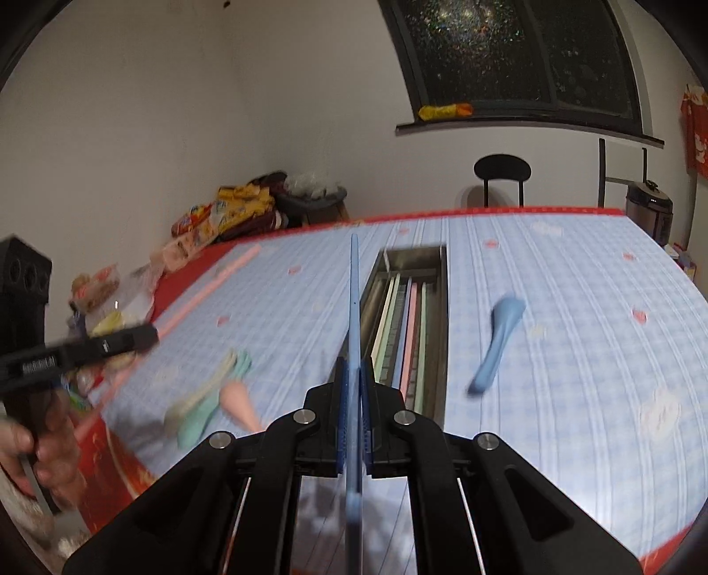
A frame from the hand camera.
whats closer to the camera the spot at pixel (361, 70) or the blue chopstick seen at (354, 301)
Looks like the blue chopstick seen at (354, 301).
What's farther from the viewpoint: the spot at pixel (156, 272) or the blue spoon seen at (498, 345)?
That's the spot at pixel (156, 272).
The spot at pixel (324, 69) is less than 65cm from camera, true? Reply YES or NO.
NO.
The spot at pixel (414, 136) — depth?
108.5cm from the camera.
how far past the spot at pixel (540, 340) is the spot at pixel (129, 269), depth-wise
Approximately 46.8cm.
How far would I have to move to get from the blue chopstick seen at (354, 301) to the blue spoon seen at (498, 345) in a straight line?
It comes to 16.7cm.
